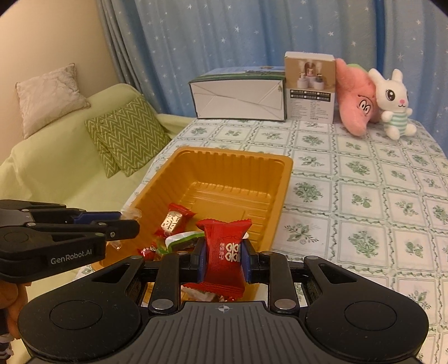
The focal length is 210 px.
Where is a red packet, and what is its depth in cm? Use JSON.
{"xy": [226, 252], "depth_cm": 13.4}
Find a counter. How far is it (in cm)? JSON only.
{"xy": [364, 196], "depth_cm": 31.4}
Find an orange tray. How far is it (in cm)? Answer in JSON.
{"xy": [282, 179], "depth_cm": 29.0}
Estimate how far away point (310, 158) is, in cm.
40.6
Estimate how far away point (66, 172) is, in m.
0.97
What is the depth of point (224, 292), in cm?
13.5
